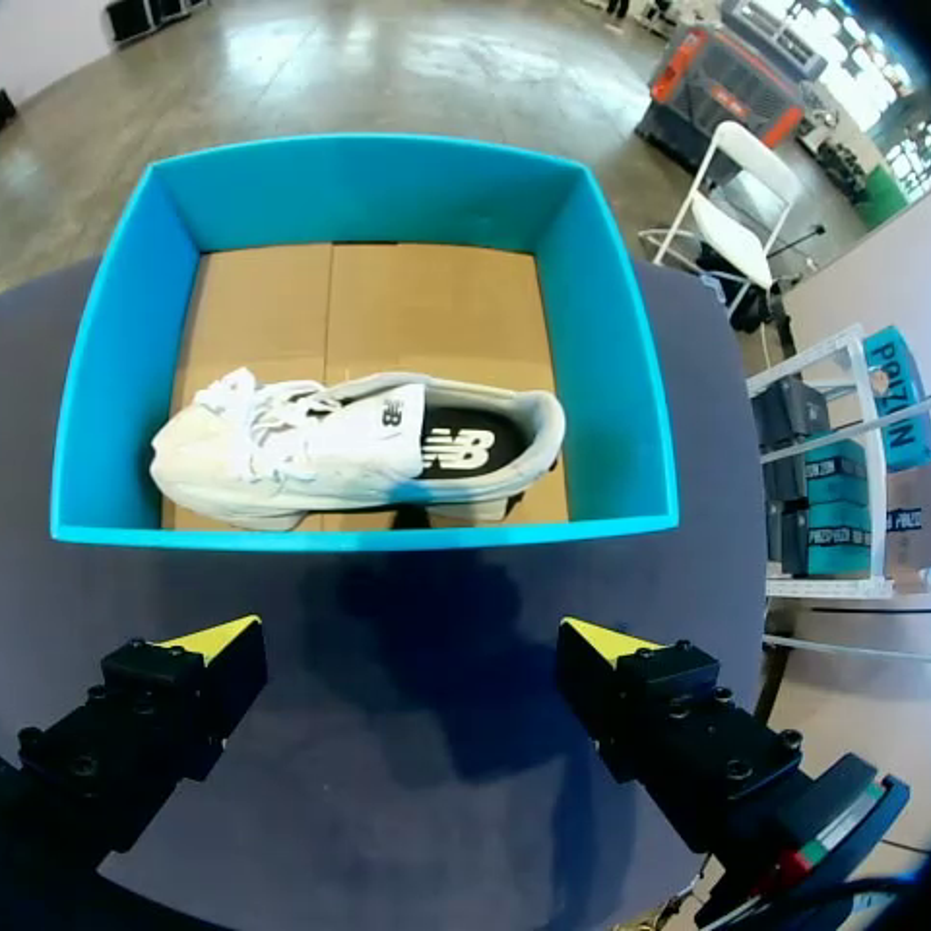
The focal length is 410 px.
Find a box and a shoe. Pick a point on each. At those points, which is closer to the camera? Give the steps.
Box: pixel (315, 189), depth: about 27.9 cm
Shoe: pixel (255, 456), depth: about 23.4 cm
Compare the depths: 23.4 < 27.9
Closer: shoe
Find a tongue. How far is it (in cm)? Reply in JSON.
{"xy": [371, 431], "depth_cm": 21.7}
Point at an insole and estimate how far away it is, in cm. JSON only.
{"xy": [466, 445], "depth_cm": 28.5}
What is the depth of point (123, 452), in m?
0.245
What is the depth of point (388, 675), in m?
0.308
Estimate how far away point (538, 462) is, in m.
0.232
